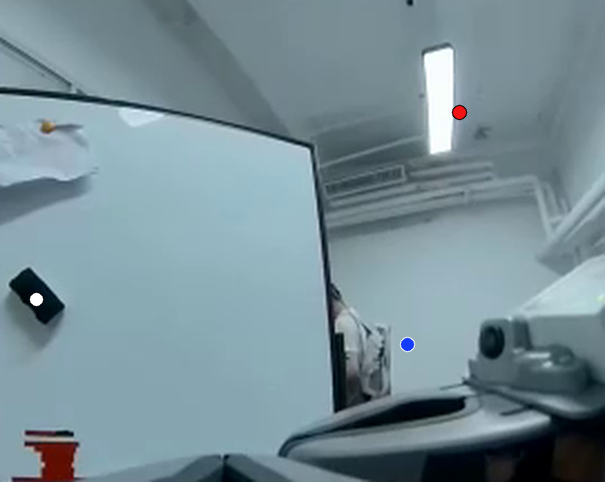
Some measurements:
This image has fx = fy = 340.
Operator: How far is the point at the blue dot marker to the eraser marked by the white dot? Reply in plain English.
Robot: Measured point to point, the point at the blue dot marker and the eraser marked by the white dot are 3.48 meters apart.
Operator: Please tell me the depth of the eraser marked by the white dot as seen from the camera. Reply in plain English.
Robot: The eraser marked by the white dot sits 0.44 meters from the camera.
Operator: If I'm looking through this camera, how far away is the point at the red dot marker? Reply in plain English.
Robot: Relative to the camera, the point at the red dot marker sits at a depth of 3.13 meters.
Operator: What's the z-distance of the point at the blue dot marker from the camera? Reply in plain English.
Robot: In this image, the depth of the point at the blue dot marker is roughly 3.41 meters.
